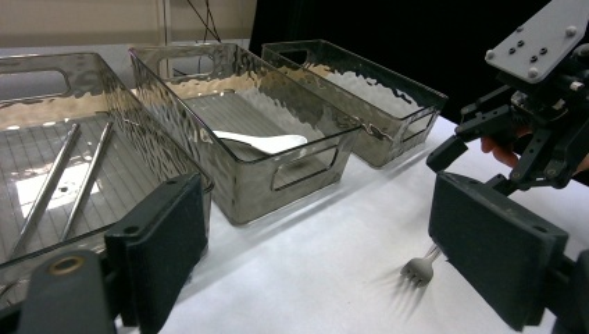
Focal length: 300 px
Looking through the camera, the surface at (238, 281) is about 237 millimetres away.
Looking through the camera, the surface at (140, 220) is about 69 millimetres away.
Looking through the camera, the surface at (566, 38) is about 210 millimetres away.
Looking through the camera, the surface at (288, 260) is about 261 millimetres away.
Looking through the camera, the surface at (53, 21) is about 1200 millimetres away.
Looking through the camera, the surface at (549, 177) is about 229 millimetres away.
